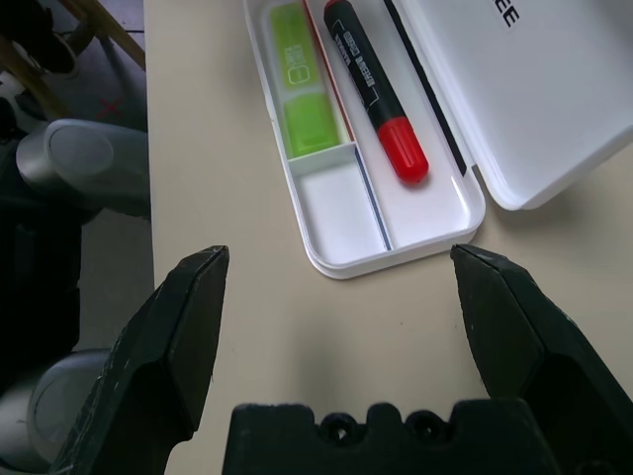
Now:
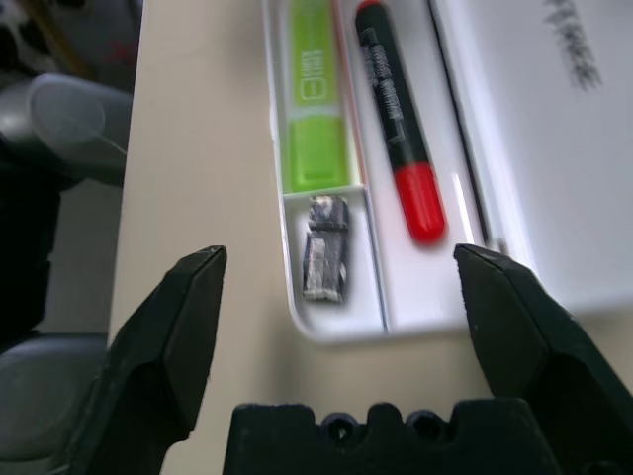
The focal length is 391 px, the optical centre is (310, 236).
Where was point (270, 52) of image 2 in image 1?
[257, 55]
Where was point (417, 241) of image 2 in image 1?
[405, 183]
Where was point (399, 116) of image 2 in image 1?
[372, 83]
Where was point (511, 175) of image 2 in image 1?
[473, 111]
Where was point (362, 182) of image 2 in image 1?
[351, 140]
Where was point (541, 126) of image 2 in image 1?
[487, 64]
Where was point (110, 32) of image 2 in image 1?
[98, 91]
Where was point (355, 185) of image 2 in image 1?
[346, 143]
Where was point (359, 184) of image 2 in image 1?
[349, 142]
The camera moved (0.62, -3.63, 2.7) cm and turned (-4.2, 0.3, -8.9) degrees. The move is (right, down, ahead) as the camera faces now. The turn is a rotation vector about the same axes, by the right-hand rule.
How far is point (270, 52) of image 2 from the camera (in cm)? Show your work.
In image 1: (257, 55)
Lens distortion: small
Without the rotation = (257, 55) rotated by (4.2, -0.3, 8.9) degrees = (285, 12)
Disparity in y = 12 - 52 = -40 px
Pixels from centre = 12 - 236 = -224 px
Depth = (focal length * move down - pixels from centre * move ahead) / disparity = (391 * (-3.63) - (-224) * 2.7) / (-40) = (-1419.33 - (-604.8)) / (-40) = -814.53 / (-40) = 20.4 cm
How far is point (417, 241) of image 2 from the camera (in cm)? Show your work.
In image 1: (405, 183)
Lens distortion: small
Without the rotation = (405, 183) rotated by (4.2, -0.3, 8.9) degrees = (413, 169)
Disparity in y = 169 - 241 = -72 px
Pixels from centre = 169 - 236 = -67 px
Depth = (focal length * move down - pixels from centre * move ahead) / disparity = (391 * (-3.63) - (-67) * 2.7) / (-72) = (-1419.33 - (-180.9)) / (-72) = -1238.43 / (-72) = 17.2 cm
